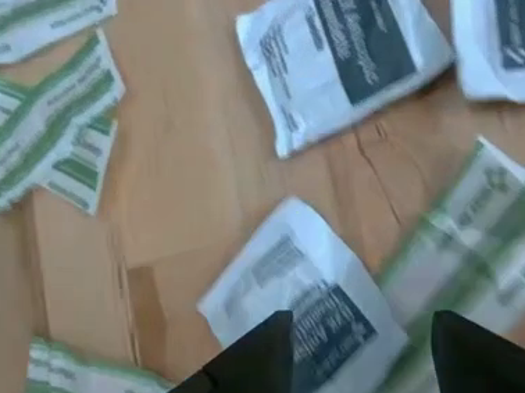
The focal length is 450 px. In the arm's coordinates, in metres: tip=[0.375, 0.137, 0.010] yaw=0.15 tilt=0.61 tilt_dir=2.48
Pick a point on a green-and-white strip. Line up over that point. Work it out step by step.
Green-and-white strip: at (471, 283)
Spot straight below the gripper: (383, 323)
Error right in the image ≈ 0.022 m
Error up in the image ≈ 0.011 m
Image right, in the arm's axes = (cos(yaw), sin(yaw)) = (cos(0.15), sin(0.15)) = (0.989, 0.149)
Image up, in the arm's axes = (-sin(yaw), cos(yaw)) = (-0.149, 0.989)
Move = error right * image right + error up * image up = 0.022 * (0.989, 0.149) + 0.011 * (-0.149, 0.989) = (0.020, 0.014) m
Goal = tip + move = (0.375, 0.137) + (0.020, 0.014) = (0.395, 0.151) m
Distance to move = sqrt(0.020^2 + 0.014^2) = 0.024 m
Lined up before moving (within 0.02 m)? 0.024 >= 0.02, so no
